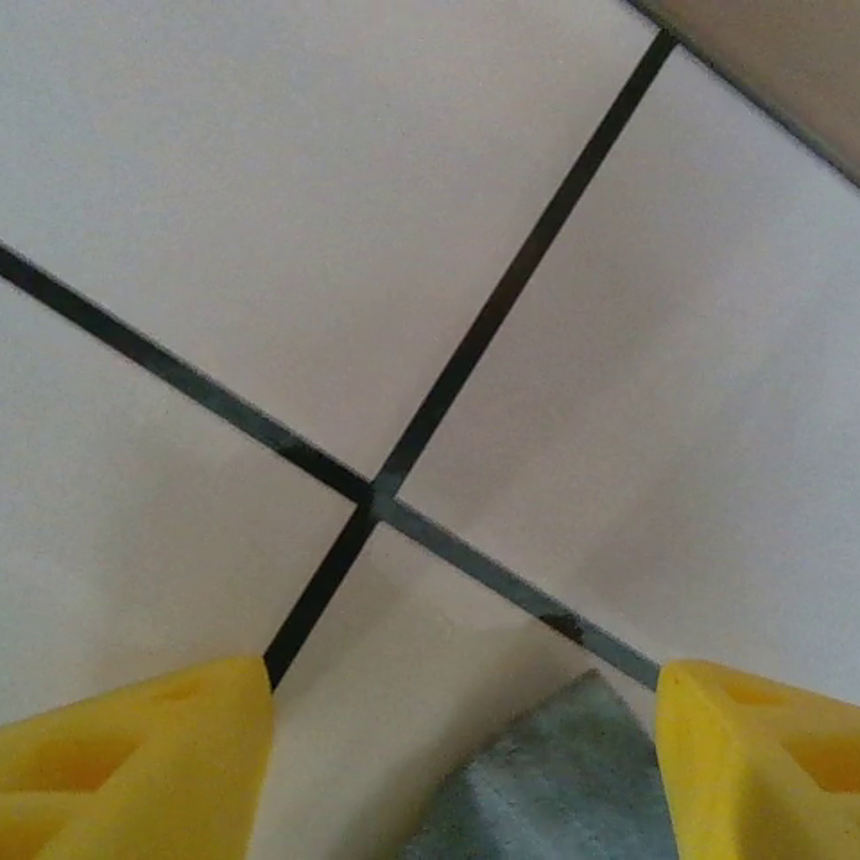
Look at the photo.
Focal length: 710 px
**Question:** how do i move the hand so it points straight at the grey cloth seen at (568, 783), left/right and up/down
**Answer:** To aim the arm at the grey cloth, jog it 15 mm right and 18 mm down.

